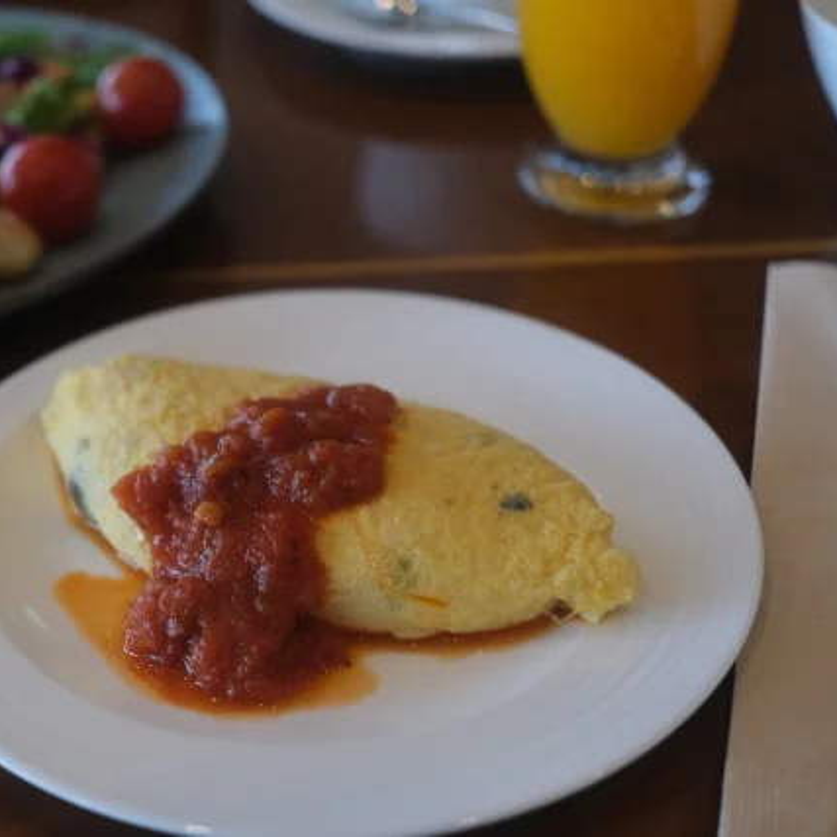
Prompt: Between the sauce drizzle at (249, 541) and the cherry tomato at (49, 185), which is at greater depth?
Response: the cherry tomato

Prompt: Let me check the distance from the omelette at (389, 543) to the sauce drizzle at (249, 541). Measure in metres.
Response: ~0.036 metres

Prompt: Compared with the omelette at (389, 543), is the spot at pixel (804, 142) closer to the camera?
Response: nope

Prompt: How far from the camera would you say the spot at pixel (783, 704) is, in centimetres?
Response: ~48.7 centimetres

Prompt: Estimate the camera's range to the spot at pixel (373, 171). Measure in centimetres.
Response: ~73.9 centimetres

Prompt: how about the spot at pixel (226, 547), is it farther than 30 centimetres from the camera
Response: yep

